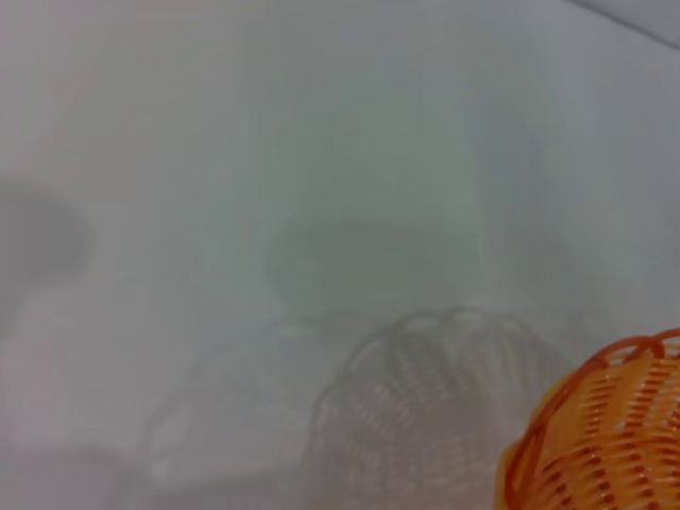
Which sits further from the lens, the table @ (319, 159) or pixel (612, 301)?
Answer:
Pixel (612, 301)
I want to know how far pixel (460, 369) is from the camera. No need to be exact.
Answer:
12 inches
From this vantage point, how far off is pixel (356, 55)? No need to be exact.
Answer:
12 inches
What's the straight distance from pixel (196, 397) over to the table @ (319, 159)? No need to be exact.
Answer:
5 inches
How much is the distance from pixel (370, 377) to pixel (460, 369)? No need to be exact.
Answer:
2 inches
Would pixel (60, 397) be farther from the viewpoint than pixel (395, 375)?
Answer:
No
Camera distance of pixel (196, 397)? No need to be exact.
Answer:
9 inches
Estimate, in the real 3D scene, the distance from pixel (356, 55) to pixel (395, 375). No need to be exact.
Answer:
6 inches
